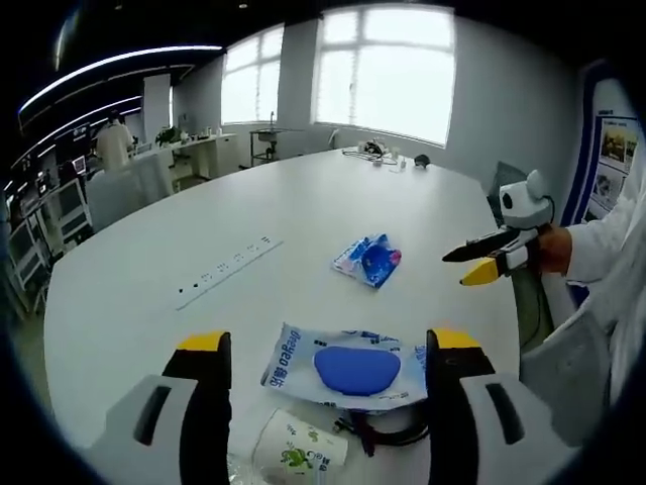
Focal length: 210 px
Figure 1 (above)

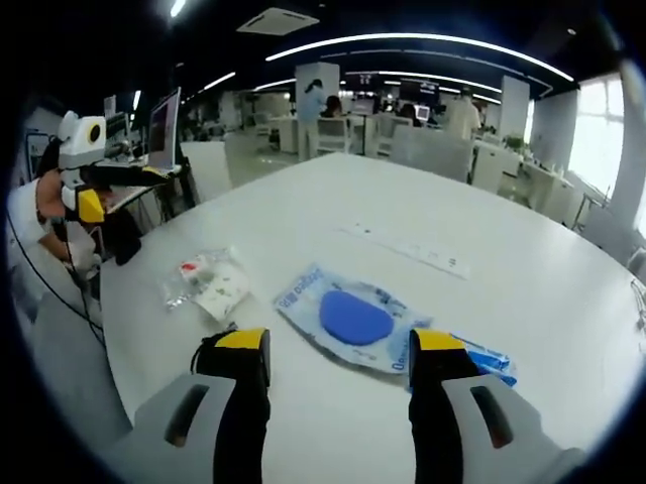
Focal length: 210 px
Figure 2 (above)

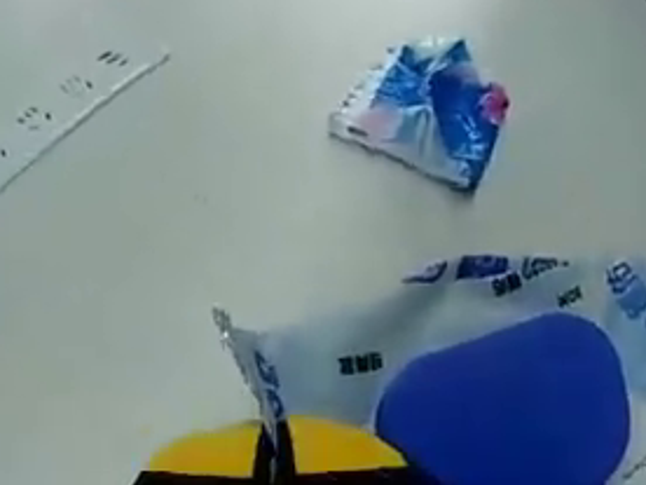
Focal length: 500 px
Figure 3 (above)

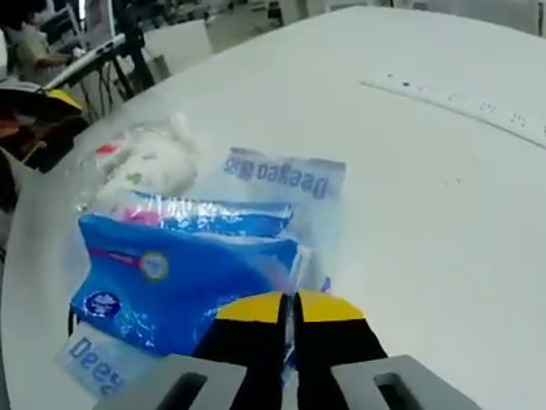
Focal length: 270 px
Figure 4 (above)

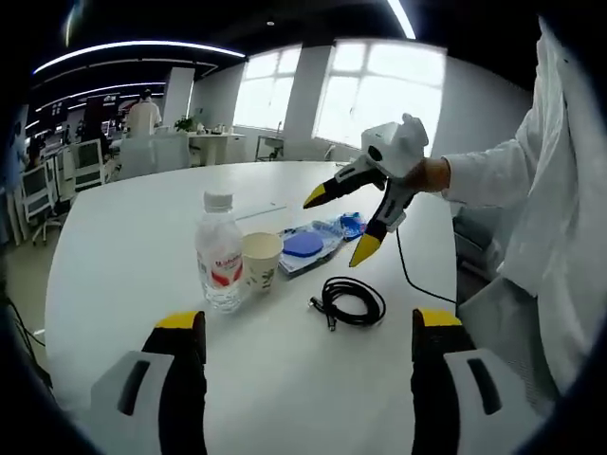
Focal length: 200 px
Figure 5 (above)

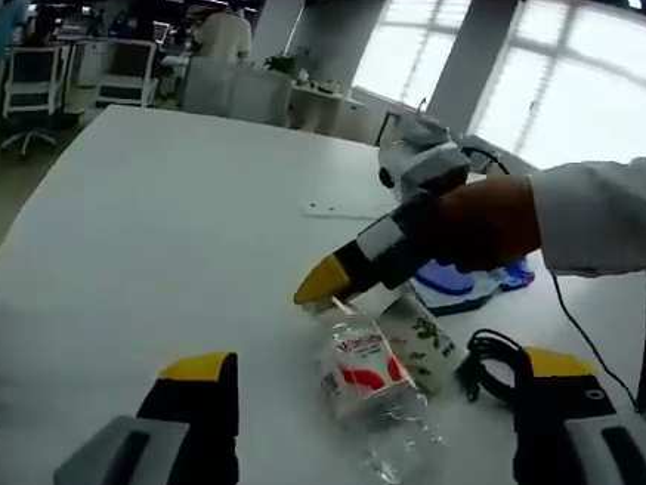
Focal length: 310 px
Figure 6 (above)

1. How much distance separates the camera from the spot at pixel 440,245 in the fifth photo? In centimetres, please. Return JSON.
{"answer_cm": 61.9}
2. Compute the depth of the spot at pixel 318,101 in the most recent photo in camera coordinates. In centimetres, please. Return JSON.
{"answer_cm": 365.9}
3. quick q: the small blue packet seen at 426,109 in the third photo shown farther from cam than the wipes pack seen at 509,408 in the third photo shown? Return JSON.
{"answer": true}
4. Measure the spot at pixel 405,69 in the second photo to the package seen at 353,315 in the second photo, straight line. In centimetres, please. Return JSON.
{"answer_cm": 572.9}
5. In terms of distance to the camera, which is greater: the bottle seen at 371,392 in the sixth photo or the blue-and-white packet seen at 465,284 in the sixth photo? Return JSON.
{"answer": "blue-and-white packet"}
